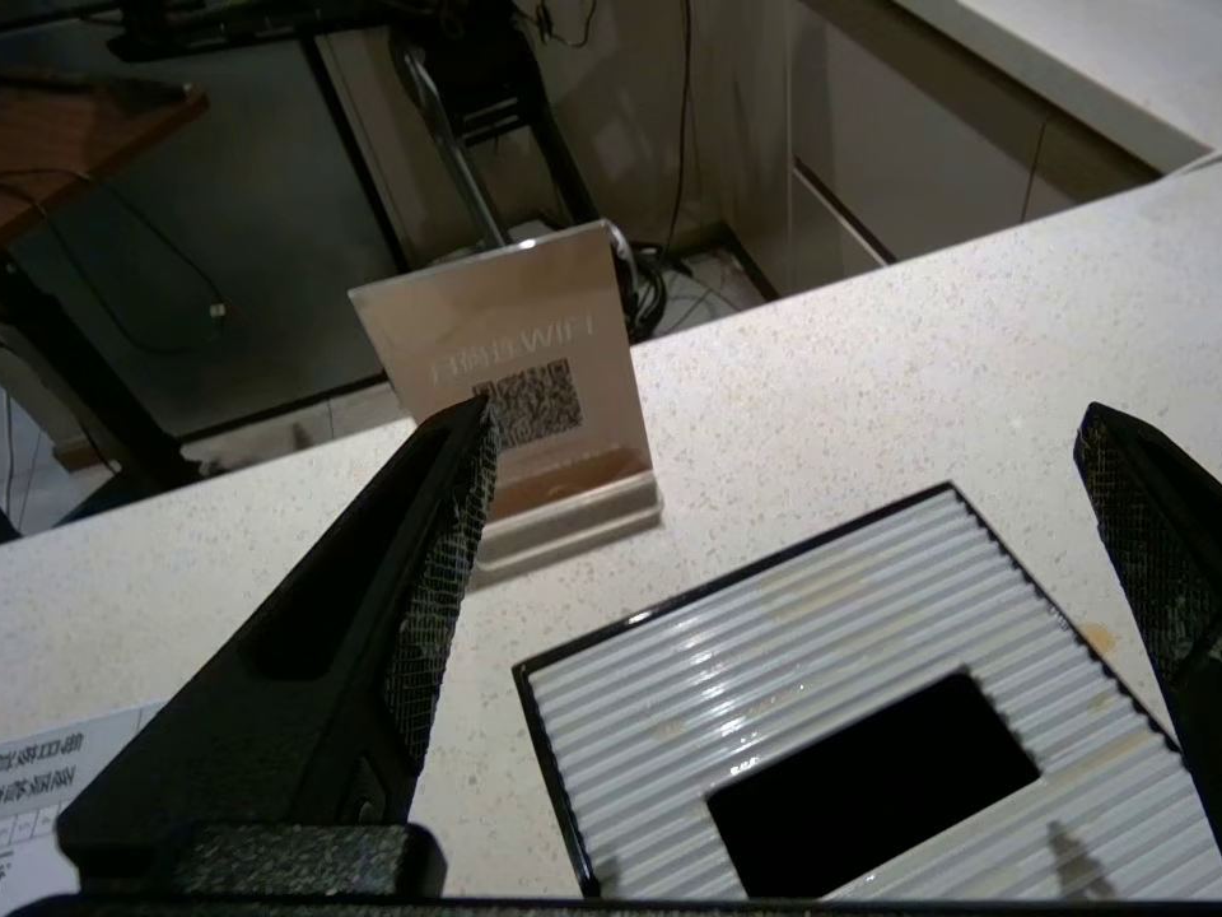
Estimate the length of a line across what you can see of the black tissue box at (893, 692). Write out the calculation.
True size ≈ 14.6 cm
Opposite edges: (520, 694), (1125, 691)
Size in the image = sqrt((1125 - 520)^2 + (694 - 691)^2) = 605 px
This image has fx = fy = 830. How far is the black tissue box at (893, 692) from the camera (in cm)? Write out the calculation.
Depth = focal length * true size / size in the image = 830 * 14.6 / 605 = 20.0 cm
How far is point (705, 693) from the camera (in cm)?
20.0
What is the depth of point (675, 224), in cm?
181.9
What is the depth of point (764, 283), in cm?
178.4
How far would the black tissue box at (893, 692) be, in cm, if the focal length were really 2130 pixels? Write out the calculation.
Depth = focal length * true size / size in the image = 2130 * 14.6 / 605 = 51.4 cm
